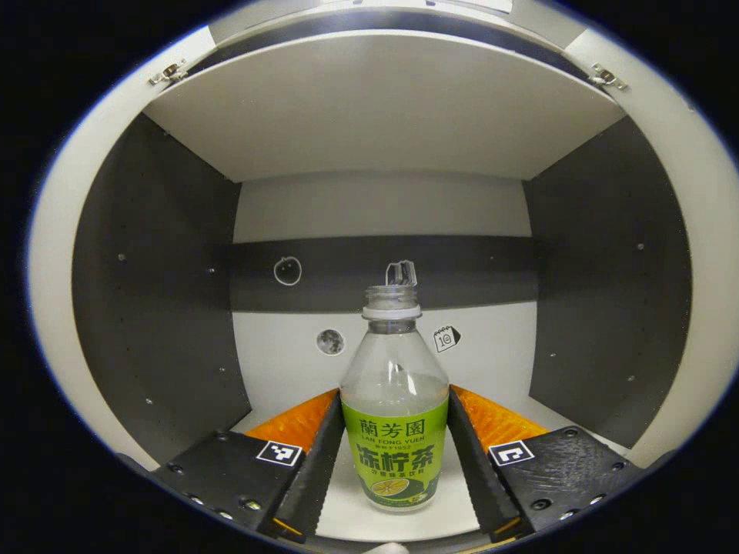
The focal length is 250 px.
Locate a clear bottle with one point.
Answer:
(394, 431)

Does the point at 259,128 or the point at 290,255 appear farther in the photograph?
the point at 290,255

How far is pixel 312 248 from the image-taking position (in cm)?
35.0

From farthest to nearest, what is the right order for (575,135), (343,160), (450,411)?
(343,160) > (575,135) > (450,411)

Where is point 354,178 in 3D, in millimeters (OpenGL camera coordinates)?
(-27, 171, -354)

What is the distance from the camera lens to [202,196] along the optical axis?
25.7 centimetres

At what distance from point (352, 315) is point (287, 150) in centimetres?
27.0

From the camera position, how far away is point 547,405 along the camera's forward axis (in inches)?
10.75

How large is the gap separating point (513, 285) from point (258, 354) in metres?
0.421

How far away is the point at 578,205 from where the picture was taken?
22.4cm

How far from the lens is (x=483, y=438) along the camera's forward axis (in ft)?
0.236

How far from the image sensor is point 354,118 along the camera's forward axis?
215mm

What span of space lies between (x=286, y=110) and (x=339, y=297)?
0.912 ft

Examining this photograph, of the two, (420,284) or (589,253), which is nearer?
(589,253)

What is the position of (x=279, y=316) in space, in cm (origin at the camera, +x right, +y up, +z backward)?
(-13.4, -6.5, -34.6)

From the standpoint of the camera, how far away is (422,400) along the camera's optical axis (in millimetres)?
108

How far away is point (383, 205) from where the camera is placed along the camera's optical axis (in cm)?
35.2

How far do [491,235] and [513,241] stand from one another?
41 millimetres
